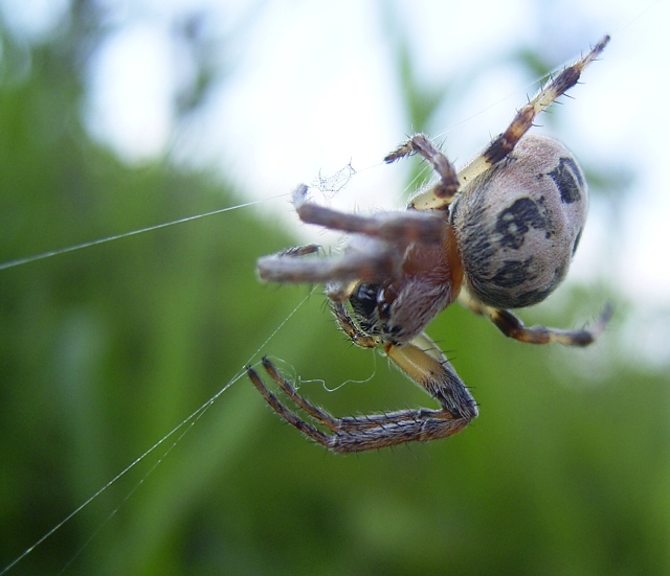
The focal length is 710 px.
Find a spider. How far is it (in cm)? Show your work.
Position in the image: (442, 265)
Edges: (297, 428), (608, 39)
Apparent size = √((608 - 297)² + (428 - 39)²) = 498 px
Physical size ≈ 2.2 cm
Depth = focal length · physical size / apparent size = 710 · 2.2 / 498 = 3.1 cm
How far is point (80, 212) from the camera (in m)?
0.041
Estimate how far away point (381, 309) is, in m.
0.031
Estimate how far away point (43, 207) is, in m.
0.039
